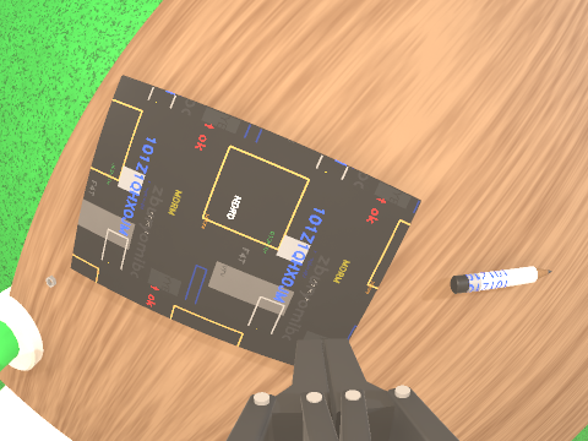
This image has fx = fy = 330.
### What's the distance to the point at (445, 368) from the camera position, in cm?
28.0 centimeters

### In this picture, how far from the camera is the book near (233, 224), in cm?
23.7 centimeters

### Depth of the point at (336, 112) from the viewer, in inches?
9.1 inches

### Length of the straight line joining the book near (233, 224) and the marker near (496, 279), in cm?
22.1 centimeters

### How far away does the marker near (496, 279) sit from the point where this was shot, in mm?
244 millimeters

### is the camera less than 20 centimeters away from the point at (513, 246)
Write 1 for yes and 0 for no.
0

